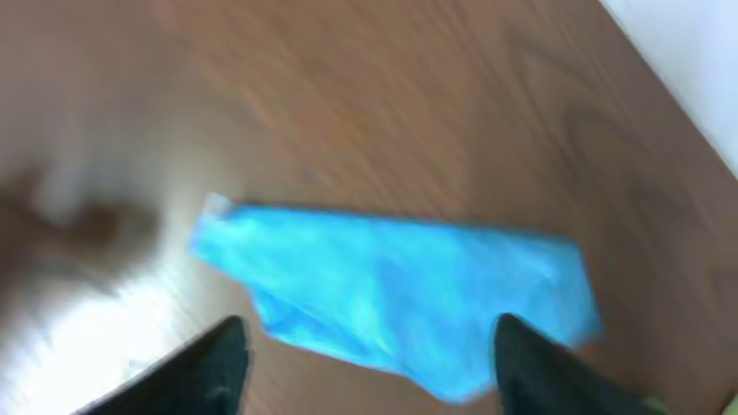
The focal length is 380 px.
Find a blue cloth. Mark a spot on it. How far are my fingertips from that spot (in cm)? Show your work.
Where the fingertips would meet: at (364, 343), depth ≈ 9.5 cm
Blue cloth: at (383, 292), depth ≈ 34.3 cm
Ahead = object depth - fingertip depth = 34.3 - 9.5 = 24.8 cm
Right of the fingertips ≈ 1.7 cm
Down from the fingertips ≈ 4.4 cm
Distance = √(ahead² + right² + down²) = √(24.8² + 1.7² + 4.4²) = 25.2 cm
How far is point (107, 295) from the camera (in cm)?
31.4
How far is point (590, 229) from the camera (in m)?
0.37
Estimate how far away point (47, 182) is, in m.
0.31
